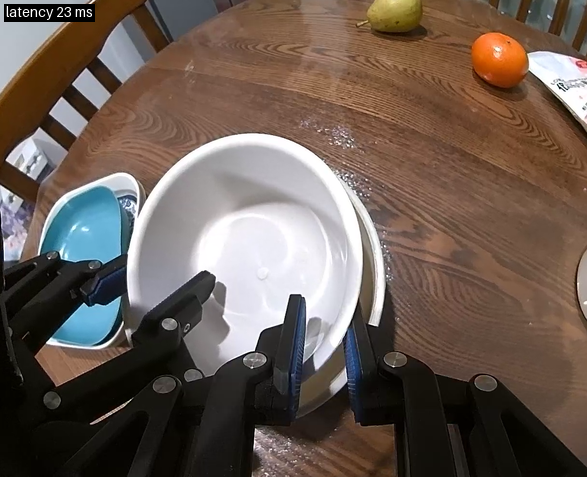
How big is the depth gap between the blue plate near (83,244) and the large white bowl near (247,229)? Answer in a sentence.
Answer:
The blue plate near (83,244) is farther by 5.9 cm.
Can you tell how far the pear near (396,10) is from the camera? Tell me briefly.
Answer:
23.2 cm, roughly.
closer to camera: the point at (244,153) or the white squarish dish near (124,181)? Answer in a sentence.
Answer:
That's the point at (244,153).
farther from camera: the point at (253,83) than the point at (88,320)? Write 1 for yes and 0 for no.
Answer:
1
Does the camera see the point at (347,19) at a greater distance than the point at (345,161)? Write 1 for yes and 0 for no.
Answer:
1
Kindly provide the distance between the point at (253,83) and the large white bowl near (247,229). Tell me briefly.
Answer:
Somewhere around 18.5 cm.
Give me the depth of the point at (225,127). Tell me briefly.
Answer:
Depth: 25.5 cm.
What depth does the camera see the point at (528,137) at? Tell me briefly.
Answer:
Depth: 19.2 cm.
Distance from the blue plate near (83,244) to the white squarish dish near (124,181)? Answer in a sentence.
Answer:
They're about 7.4 cm apart.
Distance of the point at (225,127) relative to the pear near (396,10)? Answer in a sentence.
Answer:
That's roughly 21.8 cm.
